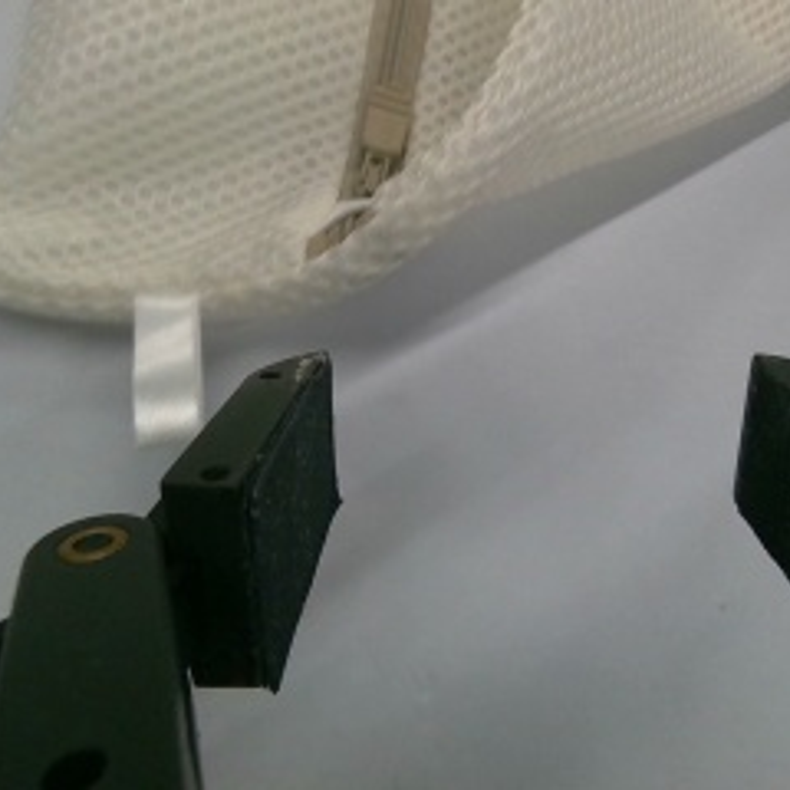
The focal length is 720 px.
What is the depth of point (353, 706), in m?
0.130
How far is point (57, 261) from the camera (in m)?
0.146
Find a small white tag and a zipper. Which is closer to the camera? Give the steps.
Small white tag: at (166, 363), depth ~ 14.2 cm
Zipper: at (380, 126), depth ~ 17.4 cm
Comparison: 14.2 < 17.4
Closer to the camera: small white tag
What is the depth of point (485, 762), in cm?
13.1
